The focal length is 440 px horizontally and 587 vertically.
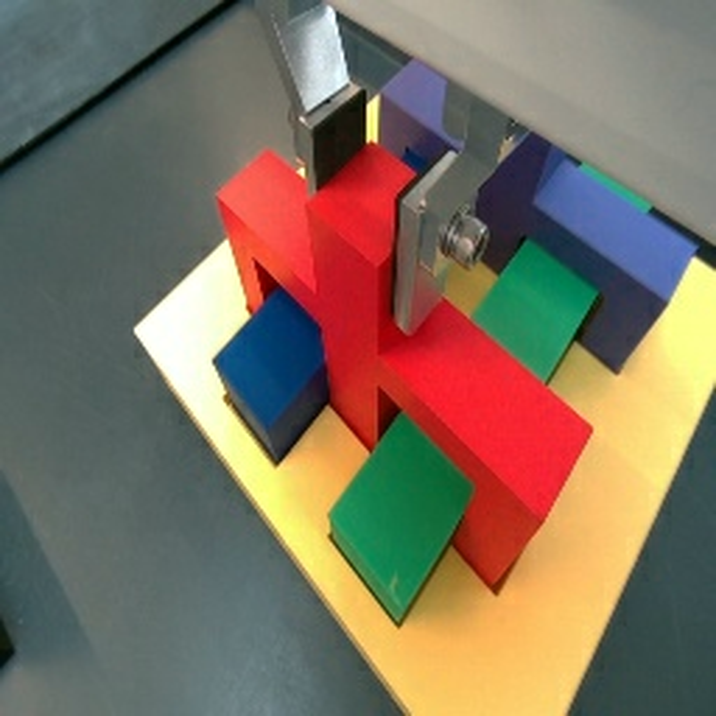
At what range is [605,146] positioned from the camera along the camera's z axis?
6.4cm

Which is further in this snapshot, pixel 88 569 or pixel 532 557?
pixel 88 569

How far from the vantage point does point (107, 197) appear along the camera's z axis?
340mm

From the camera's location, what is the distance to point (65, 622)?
0.739 ft

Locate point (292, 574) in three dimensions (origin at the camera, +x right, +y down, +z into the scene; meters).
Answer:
(-0.031, 0.086, 0.231)

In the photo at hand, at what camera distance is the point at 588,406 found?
204mm

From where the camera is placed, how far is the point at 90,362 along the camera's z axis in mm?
284

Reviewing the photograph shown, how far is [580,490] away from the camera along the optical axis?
189 mm

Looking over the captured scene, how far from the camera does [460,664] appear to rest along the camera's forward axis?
165 millimetres

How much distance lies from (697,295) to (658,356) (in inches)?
1.60

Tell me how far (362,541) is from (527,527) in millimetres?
56

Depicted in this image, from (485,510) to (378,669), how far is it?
0.06 m

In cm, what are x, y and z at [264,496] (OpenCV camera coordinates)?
(-3.8, 4.6, 19.2)

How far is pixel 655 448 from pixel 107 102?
449 mm

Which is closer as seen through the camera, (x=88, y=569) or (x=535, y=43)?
(x=535, y=43)

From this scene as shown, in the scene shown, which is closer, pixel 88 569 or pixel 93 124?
pixel 88 569

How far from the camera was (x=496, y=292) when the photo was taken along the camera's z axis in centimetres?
19.7

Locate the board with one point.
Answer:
(225, 392)
